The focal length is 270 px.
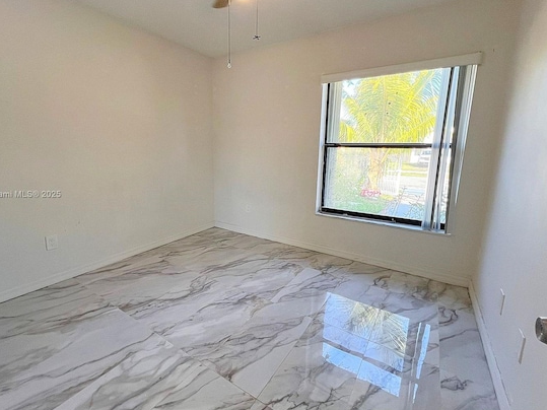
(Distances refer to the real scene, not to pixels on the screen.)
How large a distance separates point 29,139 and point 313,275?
2742 mm

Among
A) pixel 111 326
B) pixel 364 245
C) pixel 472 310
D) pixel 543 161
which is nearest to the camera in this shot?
pixel 543 161

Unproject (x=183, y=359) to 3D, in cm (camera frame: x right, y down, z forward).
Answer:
(-54, 91, 158)

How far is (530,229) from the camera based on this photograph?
4.54 feet

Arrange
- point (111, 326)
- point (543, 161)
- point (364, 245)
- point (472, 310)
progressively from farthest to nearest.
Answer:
1. point (364, 245)
2. point (472, 310)
3. point (111, 326)
4. point (543, 161)

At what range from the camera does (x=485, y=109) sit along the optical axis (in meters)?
2.28

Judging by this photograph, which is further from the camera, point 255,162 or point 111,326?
point 255,162

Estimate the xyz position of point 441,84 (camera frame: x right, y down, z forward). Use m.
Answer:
(1.47, -1.06, 2.42)

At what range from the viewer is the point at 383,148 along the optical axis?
2.80 metres

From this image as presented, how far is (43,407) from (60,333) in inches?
23.0

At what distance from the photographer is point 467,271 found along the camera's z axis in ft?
8.41

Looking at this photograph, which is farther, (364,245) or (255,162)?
(255,162)

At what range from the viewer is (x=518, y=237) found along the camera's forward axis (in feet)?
5.06

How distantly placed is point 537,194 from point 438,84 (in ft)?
4.99

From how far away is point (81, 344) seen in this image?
1.64 m

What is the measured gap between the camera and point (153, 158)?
3048 millimetres

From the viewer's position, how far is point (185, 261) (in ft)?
9.48

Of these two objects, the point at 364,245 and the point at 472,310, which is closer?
the point at 472,310

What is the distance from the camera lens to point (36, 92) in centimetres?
201

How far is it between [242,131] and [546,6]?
9.23 ft

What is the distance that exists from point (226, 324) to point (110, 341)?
2.48 feet

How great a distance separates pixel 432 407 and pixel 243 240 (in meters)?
2.58

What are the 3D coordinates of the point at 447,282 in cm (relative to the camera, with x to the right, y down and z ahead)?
(160, 71, 264)
